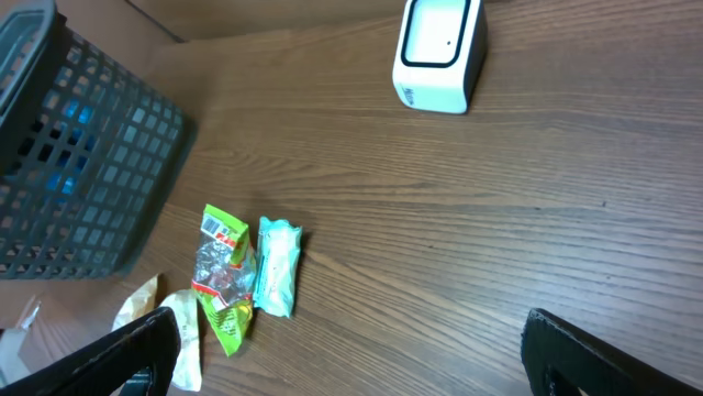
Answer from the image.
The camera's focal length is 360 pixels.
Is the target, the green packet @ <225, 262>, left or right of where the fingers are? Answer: left
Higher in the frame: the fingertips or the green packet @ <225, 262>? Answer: the green packet @ <225, 262>
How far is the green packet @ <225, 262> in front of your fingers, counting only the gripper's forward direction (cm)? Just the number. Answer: 32.0
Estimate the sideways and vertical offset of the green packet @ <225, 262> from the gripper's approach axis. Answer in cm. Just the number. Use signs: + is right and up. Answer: -16.5, -20.5
